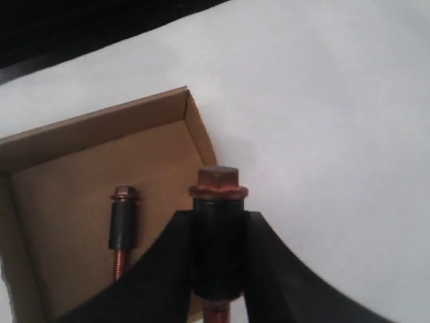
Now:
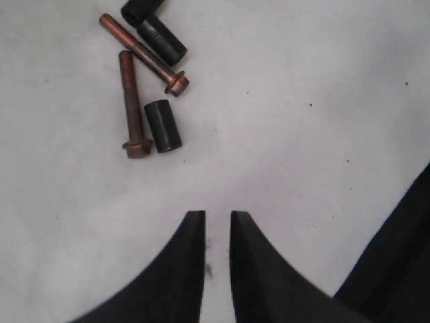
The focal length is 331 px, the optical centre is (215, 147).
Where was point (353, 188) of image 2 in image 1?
out of view
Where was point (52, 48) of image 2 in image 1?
out of view
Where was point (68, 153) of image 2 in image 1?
out of view
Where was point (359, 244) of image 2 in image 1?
out of view
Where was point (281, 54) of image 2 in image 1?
out of view
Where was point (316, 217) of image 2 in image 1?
out of view
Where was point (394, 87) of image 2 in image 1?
out of view
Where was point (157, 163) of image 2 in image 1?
out of view
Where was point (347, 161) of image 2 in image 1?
out of view
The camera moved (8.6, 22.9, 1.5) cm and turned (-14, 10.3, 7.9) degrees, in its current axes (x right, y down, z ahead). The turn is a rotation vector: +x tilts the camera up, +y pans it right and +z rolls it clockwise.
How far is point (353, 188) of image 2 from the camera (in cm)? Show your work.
Match in image 1: out of view, so can't triangulate
Depth by eye ≈ 27.5 cm
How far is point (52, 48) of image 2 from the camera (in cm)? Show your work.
Match in image 1: out of view, so can't triangulate
Depth by eye ≈ 23.2 cm
